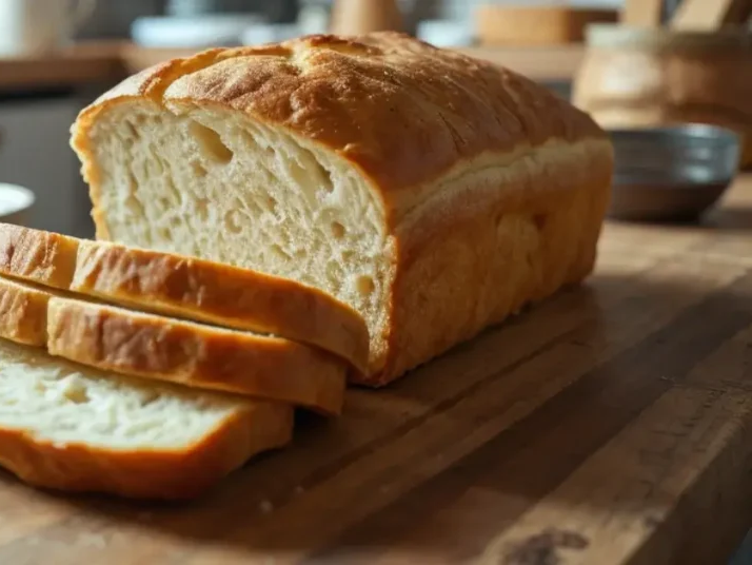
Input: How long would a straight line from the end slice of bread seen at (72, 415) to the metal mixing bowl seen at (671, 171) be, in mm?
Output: about 455mm
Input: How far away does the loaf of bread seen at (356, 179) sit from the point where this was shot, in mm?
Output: about 573mm
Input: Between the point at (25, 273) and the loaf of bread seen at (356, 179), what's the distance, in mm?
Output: about 121mm
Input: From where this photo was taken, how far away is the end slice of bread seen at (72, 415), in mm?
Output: about 516mm
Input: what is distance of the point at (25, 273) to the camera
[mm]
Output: about 555mm
